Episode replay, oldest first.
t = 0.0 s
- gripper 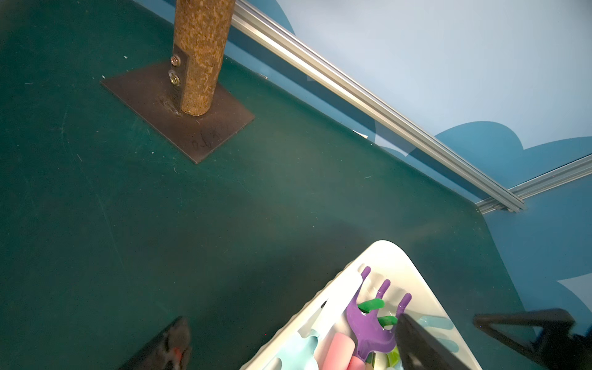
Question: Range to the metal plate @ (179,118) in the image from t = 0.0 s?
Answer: Close to 0.271 m.

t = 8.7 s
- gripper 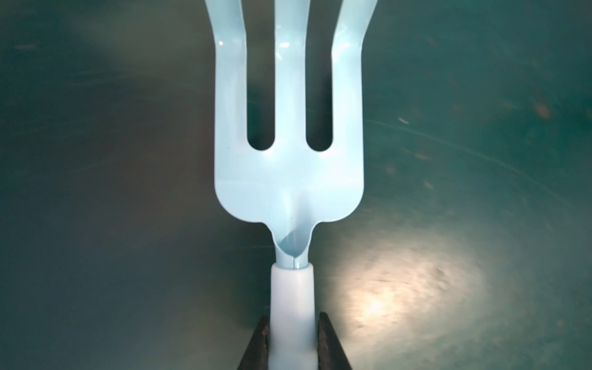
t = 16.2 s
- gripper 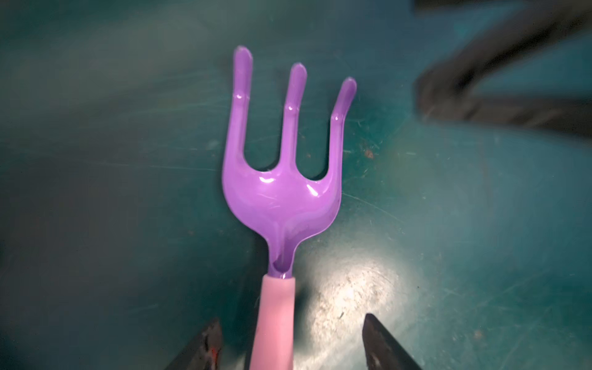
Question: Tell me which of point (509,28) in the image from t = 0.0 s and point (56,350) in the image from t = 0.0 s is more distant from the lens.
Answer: Point (509,28) in the image from t = 0.0 s, I'd say.

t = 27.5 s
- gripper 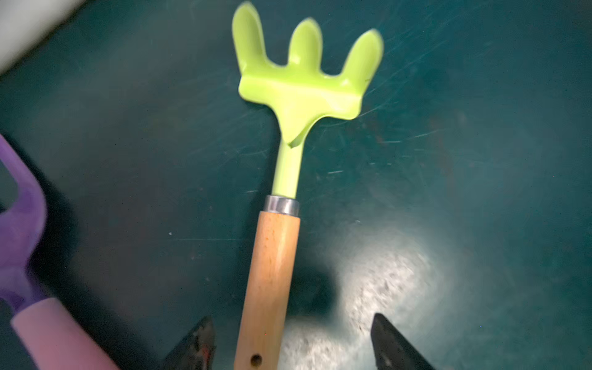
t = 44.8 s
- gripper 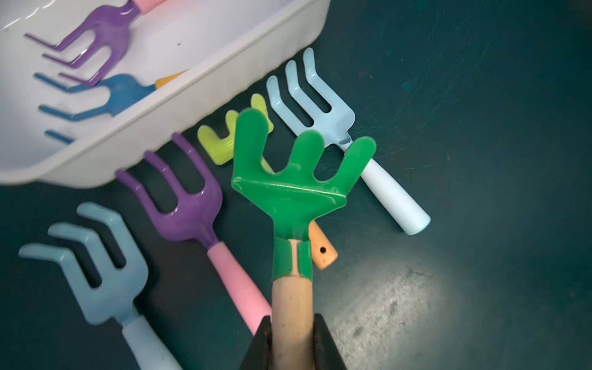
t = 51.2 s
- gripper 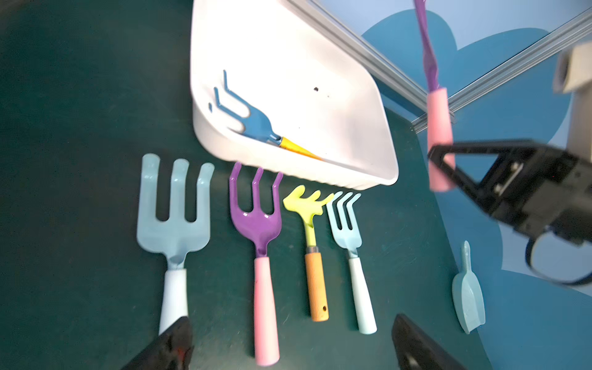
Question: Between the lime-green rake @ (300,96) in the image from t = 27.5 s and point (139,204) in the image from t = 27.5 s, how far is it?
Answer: Roughly 0.111 m in a straight line.

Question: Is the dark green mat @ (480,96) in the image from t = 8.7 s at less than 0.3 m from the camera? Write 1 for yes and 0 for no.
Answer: 1

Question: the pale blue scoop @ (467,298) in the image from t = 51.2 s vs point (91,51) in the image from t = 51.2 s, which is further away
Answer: the pale blue scoop @ (467,298) in the image from t = 51.2 s

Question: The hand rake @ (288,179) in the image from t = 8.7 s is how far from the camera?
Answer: Somewhere near 0.102 m.

